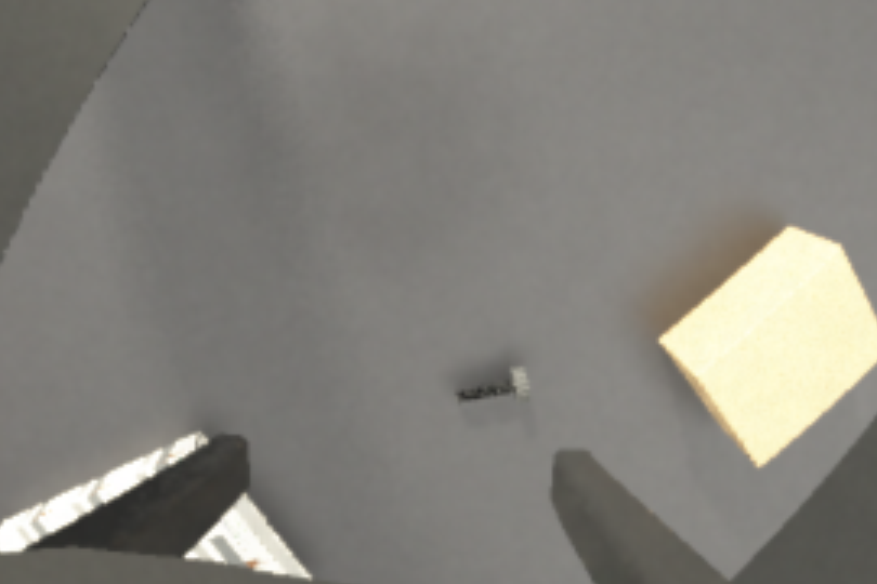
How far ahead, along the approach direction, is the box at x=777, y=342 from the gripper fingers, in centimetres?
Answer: 15.5 centimetres
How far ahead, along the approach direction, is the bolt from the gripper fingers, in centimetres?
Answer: 19.1 centimetres
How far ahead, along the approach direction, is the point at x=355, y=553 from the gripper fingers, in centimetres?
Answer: 22.1 centimetres
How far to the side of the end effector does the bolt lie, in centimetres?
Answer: Right by 3.9 centimetres
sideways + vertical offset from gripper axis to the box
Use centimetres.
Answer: Right by 17.7 centimetres and up by 0.2 centimetres
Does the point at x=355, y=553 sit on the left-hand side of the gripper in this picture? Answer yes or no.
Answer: Yes
